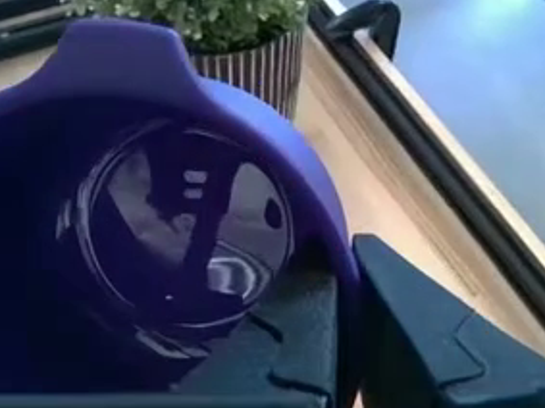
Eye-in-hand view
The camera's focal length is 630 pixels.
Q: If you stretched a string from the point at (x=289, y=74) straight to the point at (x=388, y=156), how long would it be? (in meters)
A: Best guess: 0.112 meters.
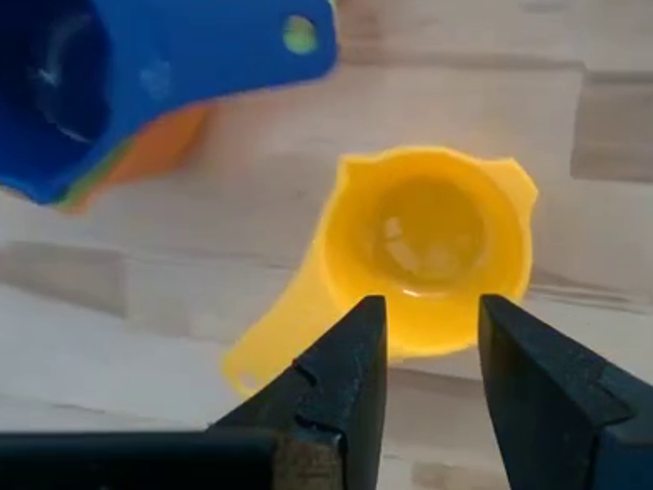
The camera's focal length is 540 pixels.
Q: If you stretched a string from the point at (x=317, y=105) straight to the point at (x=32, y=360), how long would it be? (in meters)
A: Best guess: 0.196 meters.
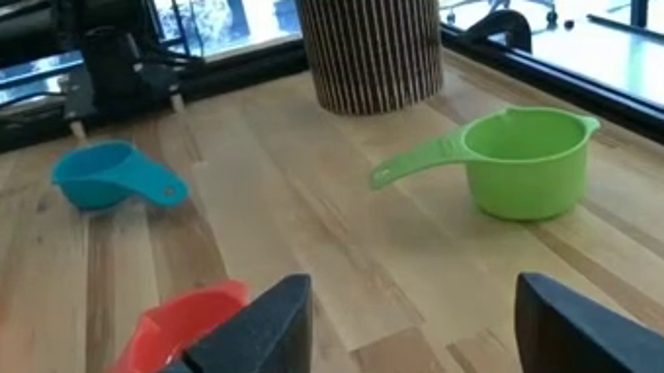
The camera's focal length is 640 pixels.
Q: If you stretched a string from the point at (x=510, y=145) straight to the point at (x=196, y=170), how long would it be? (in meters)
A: Best guess: 0.274 meters.
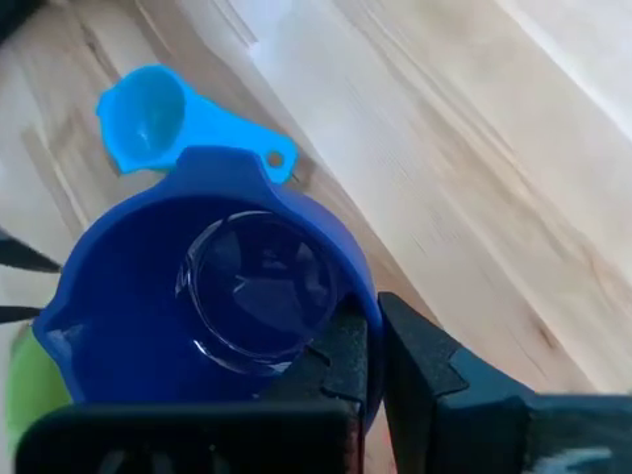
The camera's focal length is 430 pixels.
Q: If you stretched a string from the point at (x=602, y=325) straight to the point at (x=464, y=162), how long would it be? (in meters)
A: Best guess: 0.110 meters.
